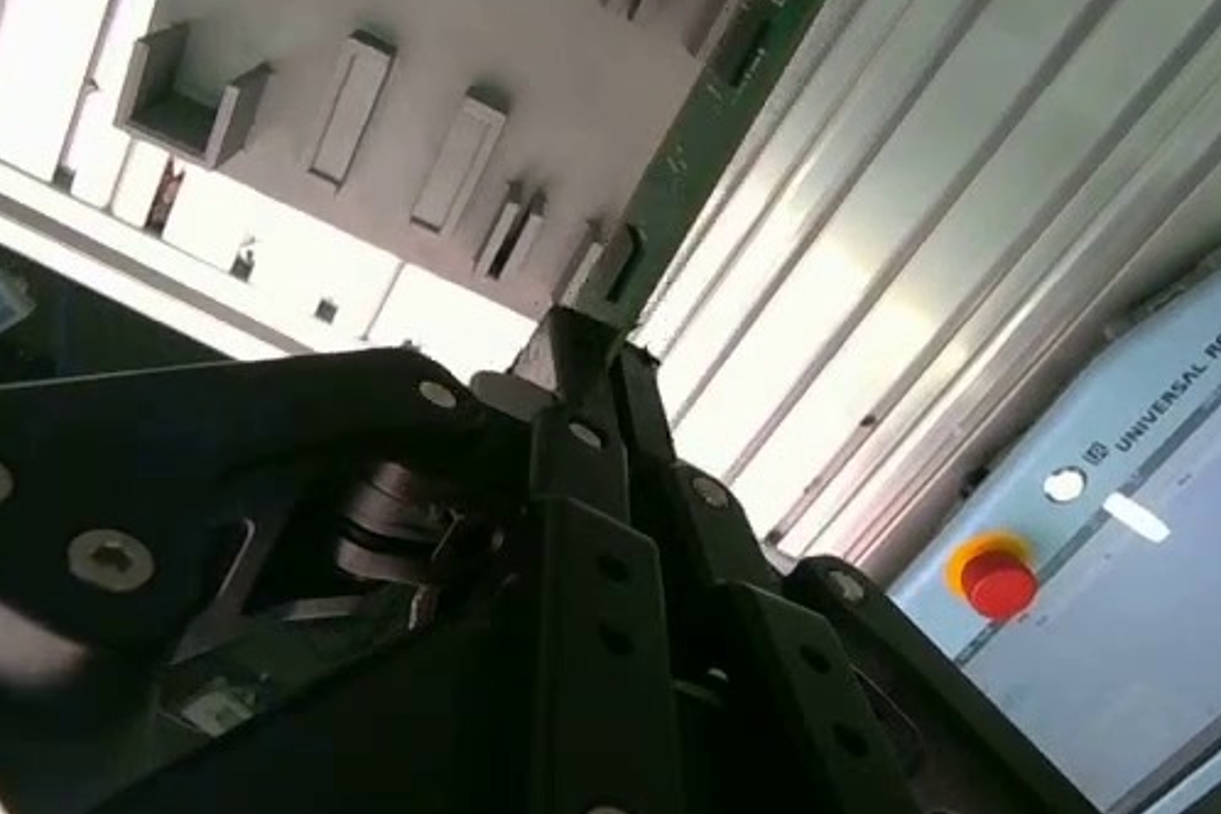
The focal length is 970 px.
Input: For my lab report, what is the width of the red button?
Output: 2.7 cm.
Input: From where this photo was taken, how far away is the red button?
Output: 41.2 cm.
